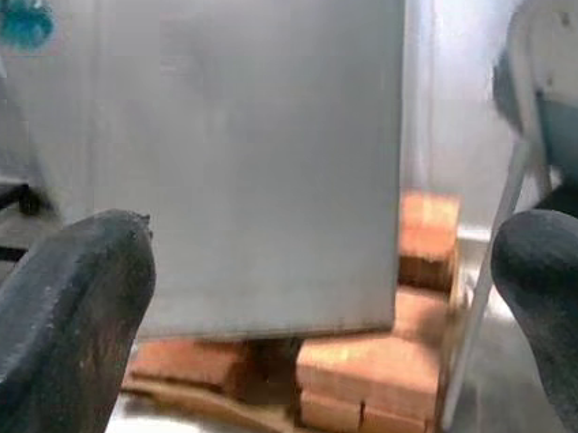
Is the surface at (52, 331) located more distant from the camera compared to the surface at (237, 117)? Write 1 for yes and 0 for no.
0
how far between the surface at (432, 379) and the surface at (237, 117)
Approx. 460 mm
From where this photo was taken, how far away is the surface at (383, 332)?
Approx. 864 mm
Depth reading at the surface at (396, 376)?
Approx. 801 mm
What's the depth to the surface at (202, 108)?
Approx. 655 mm
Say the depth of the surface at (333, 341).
Approx. 860 mm
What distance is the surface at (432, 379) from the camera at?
Approx. 791 mm
